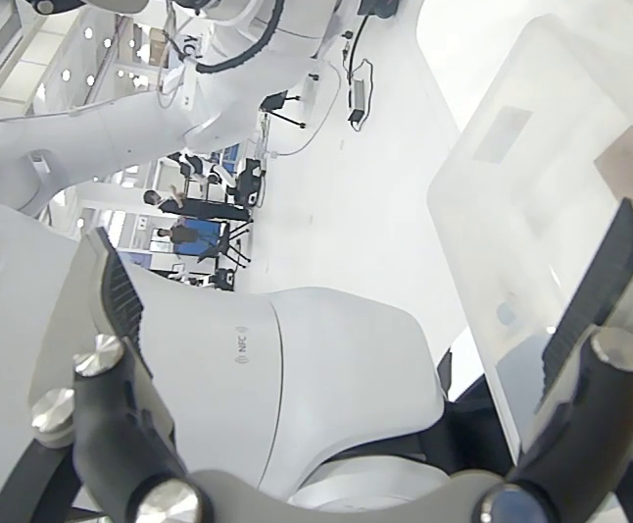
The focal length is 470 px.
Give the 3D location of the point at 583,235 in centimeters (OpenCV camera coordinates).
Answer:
(22.3, -2.0, 37.5)

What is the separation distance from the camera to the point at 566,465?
66 mm

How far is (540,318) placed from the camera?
41.5cm

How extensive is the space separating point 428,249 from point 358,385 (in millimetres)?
1423

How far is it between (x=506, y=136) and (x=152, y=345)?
1.226 ft

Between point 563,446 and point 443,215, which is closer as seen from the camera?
point 563,446

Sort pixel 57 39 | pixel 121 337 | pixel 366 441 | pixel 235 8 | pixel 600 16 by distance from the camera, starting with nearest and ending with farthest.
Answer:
pixel 121 337 < pixel 235 8 < pixel 600 16 < pixel 366 441 < pixel 57 39

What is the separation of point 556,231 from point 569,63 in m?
0.142

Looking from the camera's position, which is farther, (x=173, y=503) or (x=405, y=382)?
(x=405, y=382)

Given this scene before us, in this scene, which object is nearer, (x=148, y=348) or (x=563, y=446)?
(x=563, y=446)

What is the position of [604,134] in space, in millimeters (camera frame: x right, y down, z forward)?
(238, -102, 361)

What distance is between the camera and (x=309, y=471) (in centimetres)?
48.6

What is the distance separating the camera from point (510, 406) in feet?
1.110

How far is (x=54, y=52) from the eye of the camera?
15.373 feet

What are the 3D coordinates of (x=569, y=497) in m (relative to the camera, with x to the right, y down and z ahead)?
(0.035, 0.032, 0.064)

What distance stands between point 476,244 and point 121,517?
405 millimetres

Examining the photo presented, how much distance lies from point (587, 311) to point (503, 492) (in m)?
0.040

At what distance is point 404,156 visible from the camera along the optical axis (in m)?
2.107

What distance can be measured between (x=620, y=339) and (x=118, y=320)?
90 millimetres

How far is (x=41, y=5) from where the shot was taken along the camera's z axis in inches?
9.53

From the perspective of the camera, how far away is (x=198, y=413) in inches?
17.40

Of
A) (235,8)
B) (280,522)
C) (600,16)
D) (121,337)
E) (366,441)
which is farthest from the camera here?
(366,441)

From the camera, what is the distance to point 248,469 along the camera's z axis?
46.0cm
